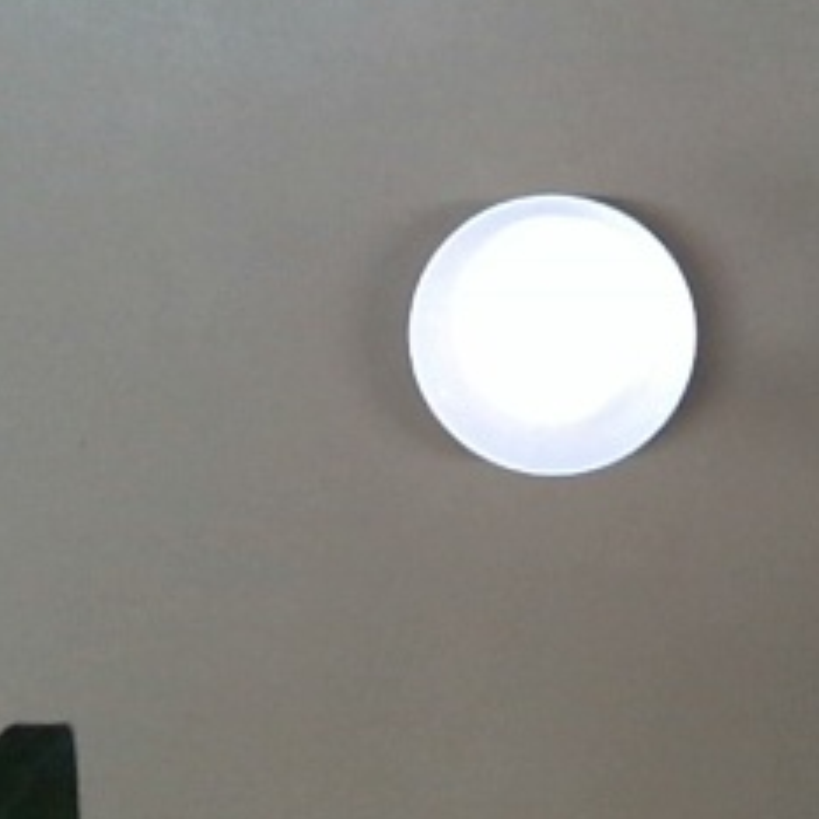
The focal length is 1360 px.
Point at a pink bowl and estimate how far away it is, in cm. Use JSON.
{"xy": [554, 334], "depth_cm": 59.7}
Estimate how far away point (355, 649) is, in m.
0.635
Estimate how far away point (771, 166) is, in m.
0.592
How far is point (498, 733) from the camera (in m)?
0.639
